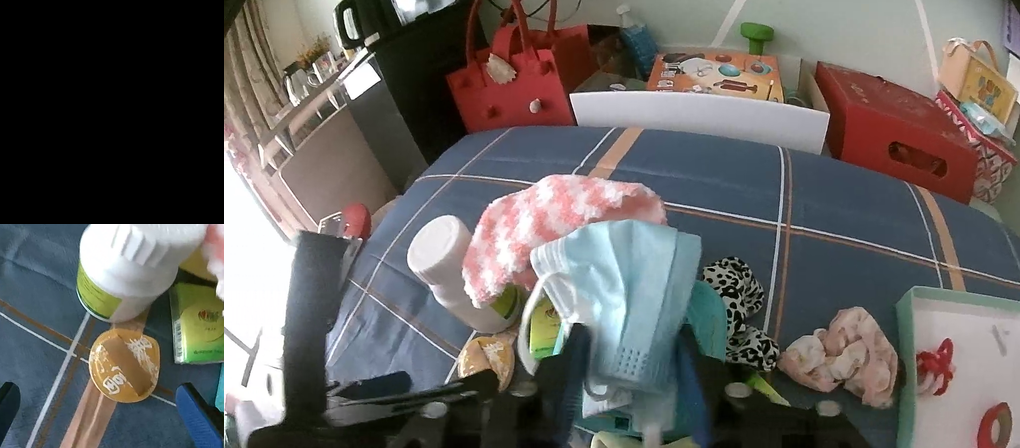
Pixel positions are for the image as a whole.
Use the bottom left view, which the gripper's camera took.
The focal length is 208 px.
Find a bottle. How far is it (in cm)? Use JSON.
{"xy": [138, 244], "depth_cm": 7.2}
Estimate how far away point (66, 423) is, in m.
0.134
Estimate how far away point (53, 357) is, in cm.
14.7
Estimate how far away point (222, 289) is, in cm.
8.2
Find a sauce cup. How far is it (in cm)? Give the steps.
Position in the image: (124, 366)
Edges: (106, 331), (147, 397)
Span in pixels = sqrt((147 - 106)^2 + (397 - 331)^2) = 78 px
True span: about 5.4 cm
Depth = focal length * true span / span in pixels = 208 * 5.4 / 78 = 14.4 cm
